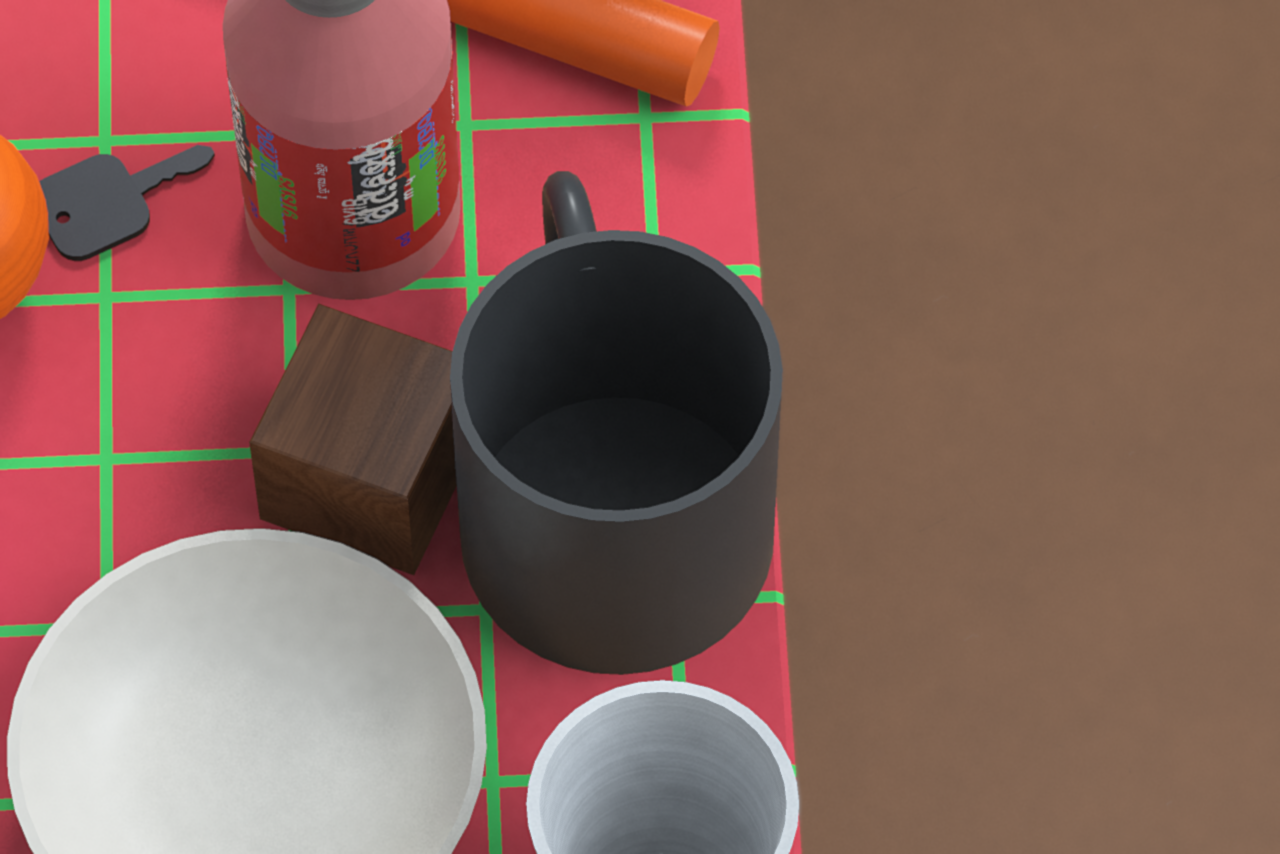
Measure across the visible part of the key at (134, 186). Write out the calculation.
Physical size: about 5.0 cm
Opposite edges: (48, 226), (213, 151)
Size in the image = sqrt((213 - 48)^2 + (226 - 151)^2) = 181 px
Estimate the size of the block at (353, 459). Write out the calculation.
Physical size: about 5.9 cm
Opposite edges: (325, 538), (400, 332)
Size in the image = sqrt((400 - 325)^2 + (538 - 332)^2) = 219 px
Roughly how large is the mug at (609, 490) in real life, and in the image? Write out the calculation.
Physical size: about 11.8 cm
Opposite edges: (600, 673), (624, 230)
Size in the image = sqrt((624 - 600)^2 + (673 - 230)^2) = 444 px
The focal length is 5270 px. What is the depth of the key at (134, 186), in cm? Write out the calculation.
Depth = focal length * physical size / size in the image = 5270 * 5.0 / 181 = 145.6 cm
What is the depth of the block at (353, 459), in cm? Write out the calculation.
Depth = focal length * physical size / size in the image = 5270 * 5.9 / 219 = 142.0 cm
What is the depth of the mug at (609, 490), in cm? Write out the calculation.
Depth = focal length * physical size / size in the image = 5270 * 11.8 / 444 = 140.1 cm
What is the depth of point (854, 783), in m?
2.38
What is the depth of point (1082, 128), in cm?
254.7
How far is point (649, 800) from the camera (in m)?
1.32
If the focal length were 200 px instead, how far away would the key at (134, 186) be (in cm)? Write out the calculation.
Depth = focal length * physical size / size in the image = 200 * 5.0 / 181 = 5.5 cm
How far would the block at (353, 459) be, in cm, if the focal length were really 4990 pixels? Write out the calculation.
Depth = focal length * physical size / size in the image = 4990 * 5.9 / 219 = 134.4 cm
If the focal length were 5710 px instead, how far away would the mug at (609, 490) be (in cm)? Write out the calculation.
Depth = focal length * physical size / size in the image = 5710 * 11.8 / 444 = 151.8 cm
